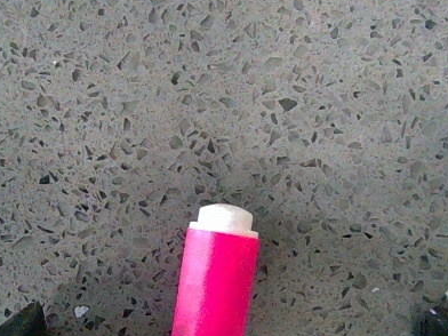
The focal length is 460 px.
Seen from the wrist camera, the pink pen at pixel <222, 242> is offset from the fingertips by 0.1 cm to the left.
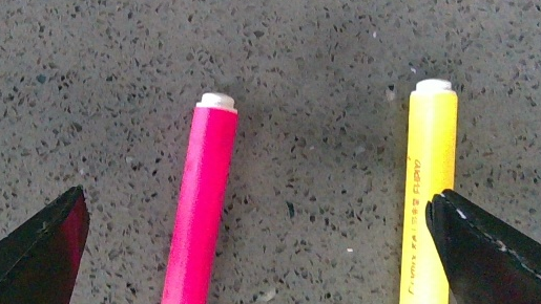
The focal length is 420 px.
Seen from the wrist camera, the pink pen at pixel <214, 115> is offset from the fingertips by 0.9 cm to the left.
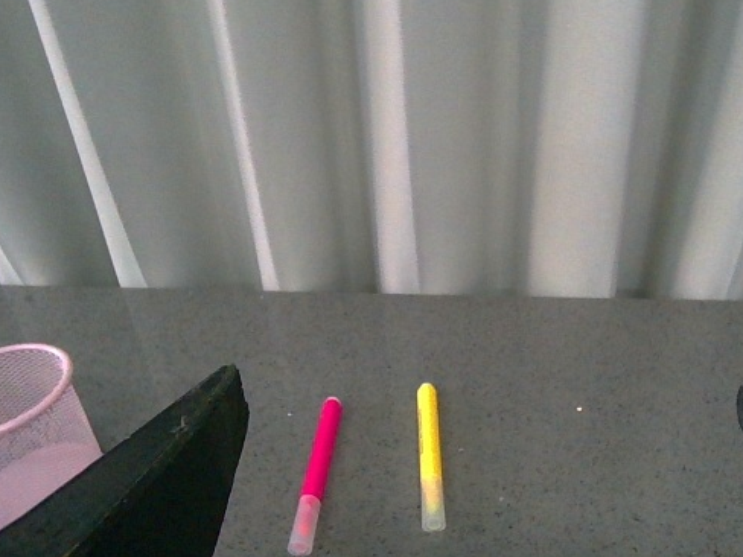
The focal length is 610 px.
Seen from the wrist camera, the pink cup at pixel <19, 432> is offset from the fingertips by 25.9 cm to the left.
